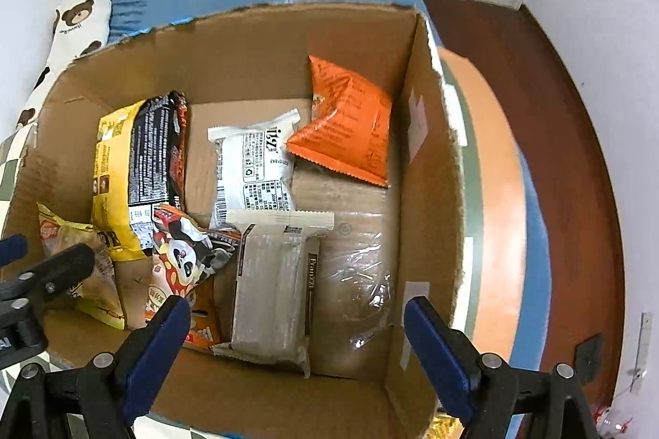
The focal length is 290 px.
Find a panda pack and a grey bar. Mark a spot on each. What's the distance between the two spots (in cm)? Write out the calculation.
Panda pack: pixel (179, 266), depth ≈ 21.0 cm
Grey bar: pixel (275, 290), depth ≈ 19.6 cm
Offset in the image plane ≈ 7.6 cm
Depth offset = 21.0 - 19.6 = 1.4 cm
Distance = √(offset in the image plane² + depth offset²) = √(7.6² + 1.4²) = 7.7 cm
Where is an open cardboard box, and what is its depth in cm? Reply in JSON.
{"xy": [431, 228], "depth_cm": 15.0}
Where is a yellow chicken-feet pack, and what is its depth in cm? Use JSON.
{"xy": [103, 285], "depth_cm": 23.1}
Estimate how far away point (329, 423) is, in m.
0.129
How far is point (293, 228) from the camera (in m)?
0.214
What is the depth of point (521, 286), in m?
0.179
